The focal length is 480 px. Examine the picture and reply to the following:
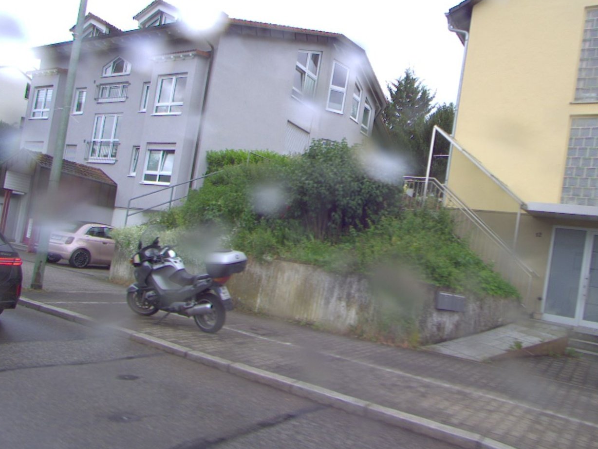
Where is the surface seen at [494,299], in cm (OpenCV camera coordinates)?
(418, 152, 981)

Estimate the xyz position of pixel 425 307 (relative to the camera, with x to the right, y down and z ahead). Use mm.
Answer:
(2381, 1499, 8753)

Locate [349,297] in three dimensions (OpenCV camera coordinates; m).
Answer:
(1.01, 1.40, 9.47)

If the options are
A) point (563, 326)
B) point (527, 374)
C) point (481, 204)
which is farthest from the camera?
point (481, 204)

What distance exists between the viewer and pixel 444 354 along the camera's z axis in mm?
8234

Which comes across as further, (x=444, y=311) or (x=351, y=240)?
(x=351, y=240)

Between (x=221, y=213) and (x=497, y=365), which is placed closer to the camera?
(x=497, y=365)

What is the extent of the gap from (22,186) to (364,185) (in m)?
17.4

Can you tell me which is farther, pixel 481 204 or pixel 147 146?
pixel 147 146

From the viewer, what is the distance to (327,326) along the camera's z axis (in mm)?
9522

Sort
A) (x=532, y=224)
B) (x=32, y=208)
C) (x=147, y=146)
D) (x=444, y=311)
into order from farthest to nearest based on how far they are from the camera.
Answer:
(x=32, y=208) → (x=147, y=146) → (x=532, y=224) → (x=444, y=311)

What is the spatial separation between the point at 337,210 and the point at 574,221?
6064mm

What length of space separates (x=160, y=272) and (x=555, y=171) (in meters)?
9.93

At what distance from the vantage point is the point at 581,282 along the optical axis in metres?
11.3

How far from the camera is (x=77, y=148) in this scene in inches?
990

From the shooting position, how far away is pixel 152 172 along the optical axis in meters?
20.9

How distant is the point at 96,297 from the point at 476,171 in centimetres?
998

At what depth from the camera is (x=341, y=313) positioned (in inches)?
373

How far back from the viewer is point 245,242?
459 inches

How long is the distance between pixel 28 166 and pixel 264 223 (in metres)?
14.1

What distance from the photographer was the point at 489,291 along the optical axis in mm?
9765

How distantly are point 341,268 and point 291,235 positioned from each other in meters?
2.03

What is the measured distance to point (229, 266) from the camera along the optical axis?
7277mm
